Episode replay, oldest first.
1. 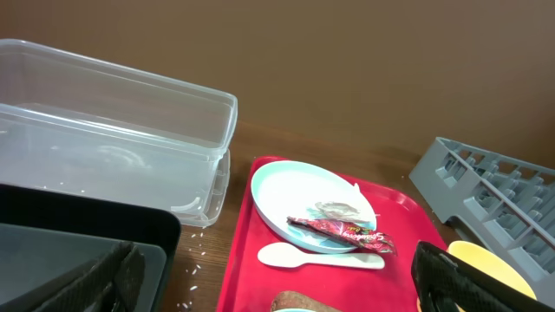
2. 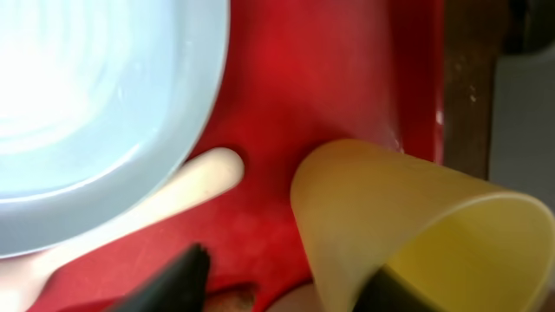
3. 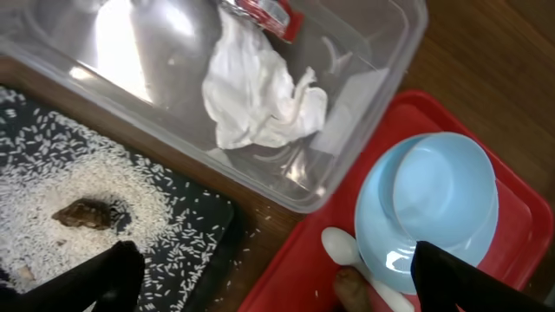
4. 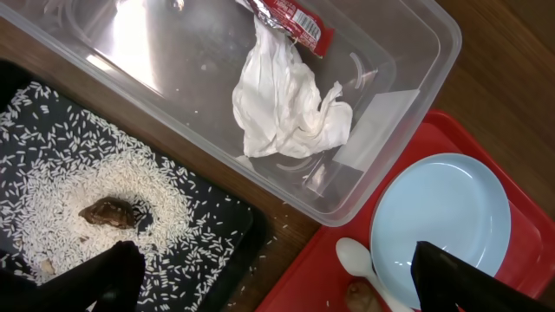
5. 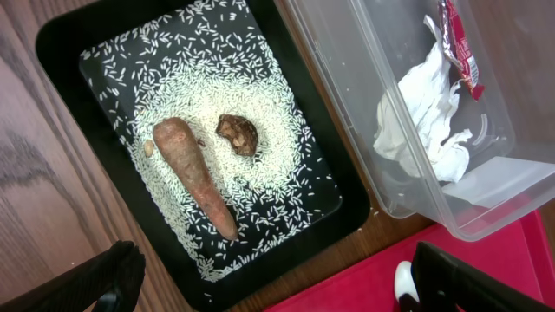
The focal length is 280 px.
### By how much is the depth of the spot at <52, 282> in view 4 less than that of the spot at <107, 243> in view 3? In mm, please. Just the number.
204

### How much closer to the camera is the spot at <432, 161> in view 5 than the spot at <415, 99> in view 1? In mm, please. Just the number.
319

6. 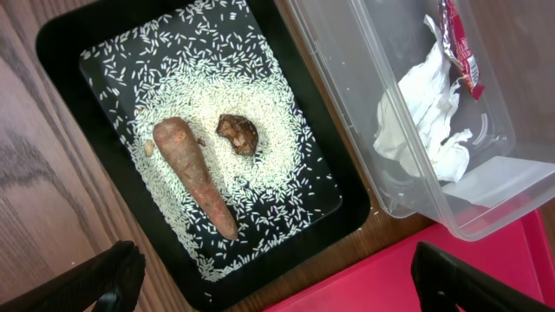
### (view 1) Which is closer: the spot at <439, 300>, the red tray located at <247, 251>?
spot at <439, 300>

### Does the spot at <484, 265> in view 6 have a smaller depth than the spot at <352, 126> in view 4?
no

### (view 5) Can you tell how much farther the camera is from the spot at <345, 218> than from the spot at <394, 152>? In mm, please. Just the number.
49

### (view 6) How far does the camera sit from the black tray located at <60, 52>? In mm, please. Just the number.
226

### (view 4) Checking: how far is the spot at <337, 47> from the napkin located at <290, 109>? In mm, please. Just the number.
90

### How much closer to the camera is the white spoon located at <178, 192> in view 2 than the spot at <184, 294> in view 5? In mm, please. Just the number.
103

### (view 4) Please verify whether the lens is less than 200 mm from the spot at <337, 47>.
no

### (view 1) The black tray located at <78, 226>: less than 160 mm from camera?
no

